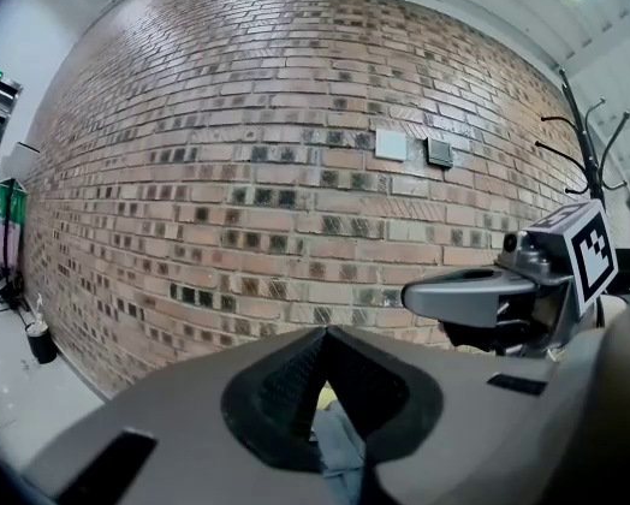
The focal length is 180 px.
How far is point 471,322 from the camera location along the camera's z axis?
10.3 centimetres

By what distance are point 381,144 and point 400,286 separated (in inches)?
16.72

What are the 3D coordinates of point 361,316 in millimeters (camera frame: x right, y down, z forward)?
(127, 183, 495)

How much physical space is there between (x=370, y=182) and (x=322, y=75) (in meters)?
0.434

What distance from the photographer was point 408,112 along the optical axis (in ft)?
1.501

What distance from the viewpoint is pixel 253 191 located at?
489mm

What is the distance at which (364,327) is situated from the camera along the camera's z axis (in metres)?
0.497

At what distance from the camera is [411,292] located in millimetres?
131

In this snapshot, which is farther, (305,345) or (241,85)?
(241,85)

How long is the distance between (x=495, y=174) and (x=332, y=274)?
2.334 feet

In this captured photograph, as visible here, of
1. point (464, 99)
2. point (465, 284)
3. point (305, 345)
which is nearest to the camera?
point (305, 345)

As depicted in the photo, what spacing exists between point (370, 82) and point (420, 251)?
0.602m

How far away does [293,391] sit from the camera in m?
0.076

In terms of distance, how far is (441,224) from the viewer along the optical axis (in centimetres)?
47.5

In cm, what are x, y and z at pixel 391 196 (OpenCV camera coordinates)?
(21.7, -15.7, 47.5)

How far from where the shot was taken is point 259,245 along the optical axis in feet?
1.625

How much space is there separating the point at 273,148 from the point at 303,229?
25.7 centimetres

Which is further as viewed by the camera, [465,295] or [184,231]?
[184,231]

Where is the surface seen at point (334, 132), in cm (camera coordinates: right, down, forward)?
(5.4, -35.4, 47.0)

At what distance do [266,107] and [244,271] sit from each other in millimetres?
516

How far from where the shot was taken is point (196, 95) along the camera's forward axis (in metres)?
0.488

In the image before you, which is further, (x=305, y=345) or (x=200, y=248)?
(x=200, y=248)

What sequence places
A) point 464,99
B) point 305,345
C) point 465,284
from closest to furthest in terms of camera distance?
1. point 305,345
2. point 465,284
3. point 464,99
